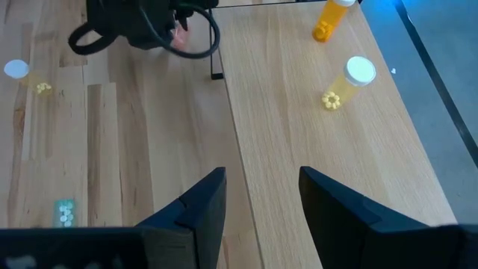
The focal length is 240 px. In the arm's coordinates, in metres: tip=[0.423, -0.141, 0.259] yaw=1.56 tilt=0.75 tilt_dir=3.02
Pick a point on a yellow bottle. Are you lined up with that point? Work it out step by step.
Yellow bottle: pixel (359, 74)
Where the gripper would land, going straight down: (231, 216)
Error right in the image ≈ 0.094 m
Error up in the image ≈ 0.102 m
Image right, in the arm's axes = (cos(yaw), sin(yaw)) = (cos(1.56), sin(1.56)) = (0.011, 1.000)
Image up, in the arm's axes = (-sin(yaw), cos(yaw)) = (-1.000, 0.011)
Move = error right × image right + error up × image up = 0.094 × (0.011, 1.000) + 0.102 × (-1.000, 0.011) = (-0.101, 0.095) m
Target = tip + move = (0.423, -0.141) + (-0.101, 0.095) = (0.322, -0.046) m
Distance to move = √((-0.101)² + 0.095²) = 0.139 m
Lined up (within 0.02 m)? 0.139 ≥ 0.02, so no
